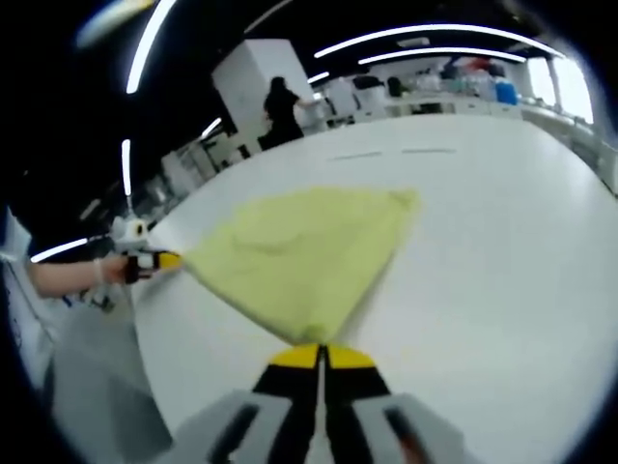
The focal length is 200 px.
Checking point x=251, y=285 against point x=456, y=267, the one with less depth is point x=456, y=267.
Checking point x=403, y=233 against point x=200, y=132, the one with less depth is point x=403, y=233.
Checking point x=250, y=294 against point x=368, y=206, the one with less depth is point x=250, y=294.
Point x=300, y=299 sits 17.0 cm from the camera.
